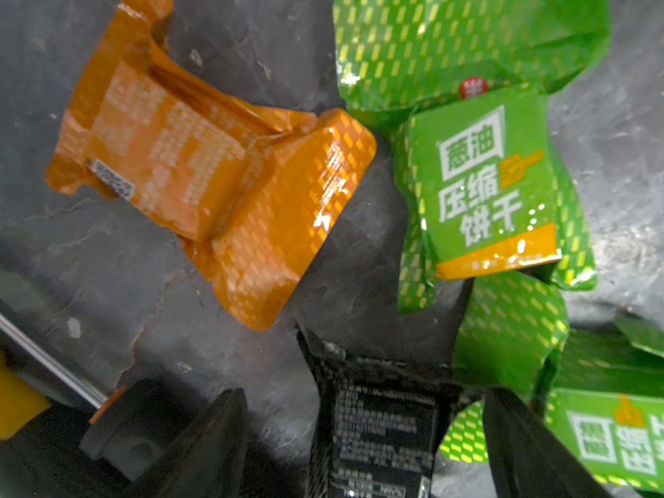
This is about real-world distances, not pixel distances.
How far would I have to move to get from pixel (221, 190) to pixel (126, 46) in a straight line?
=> 4.4 centimeters
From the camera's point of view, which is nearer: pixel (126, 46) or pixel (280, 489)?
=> pixel (126, 46)
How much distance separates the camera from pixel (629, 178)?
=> 8.6 centimeters
